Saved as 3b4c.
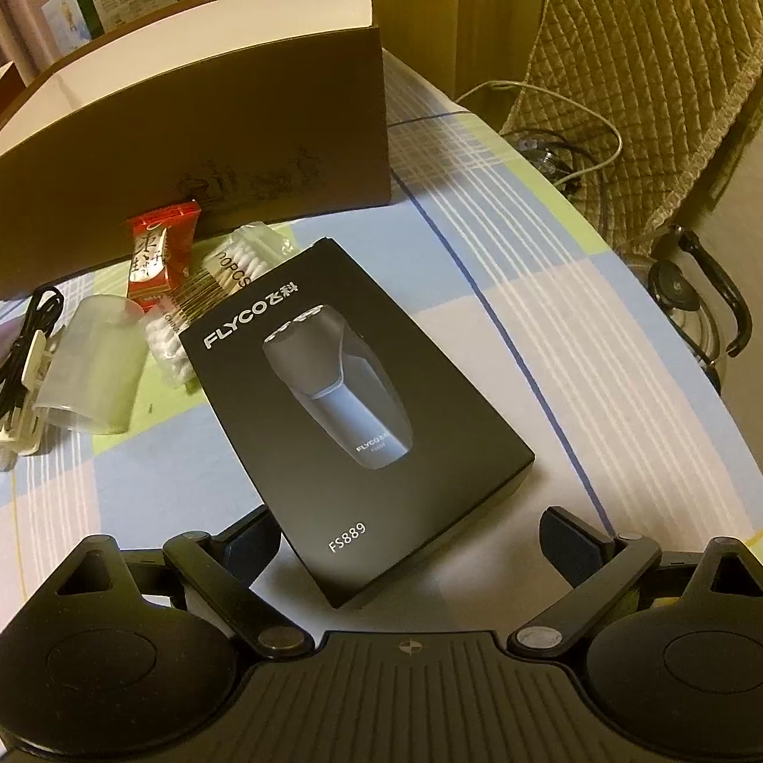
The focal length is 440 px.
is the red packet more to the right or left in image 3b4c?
Left.

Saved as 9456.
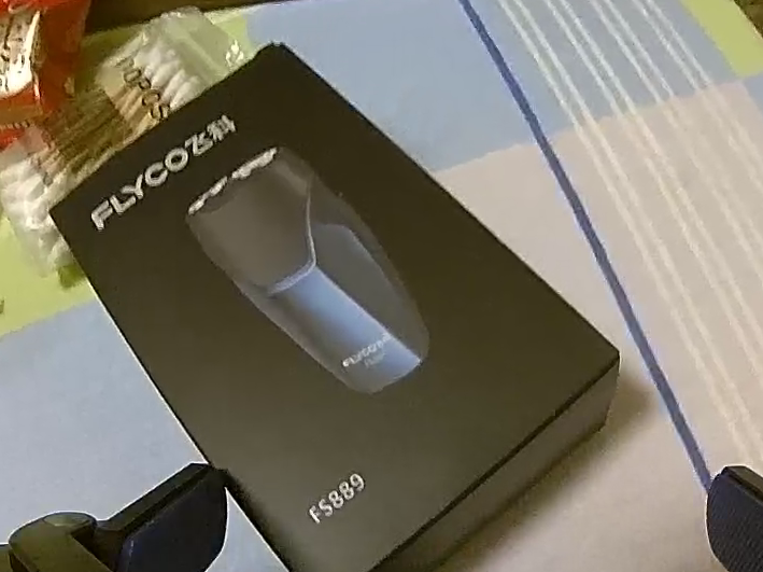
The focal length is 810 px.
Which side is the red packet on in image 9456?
Left.

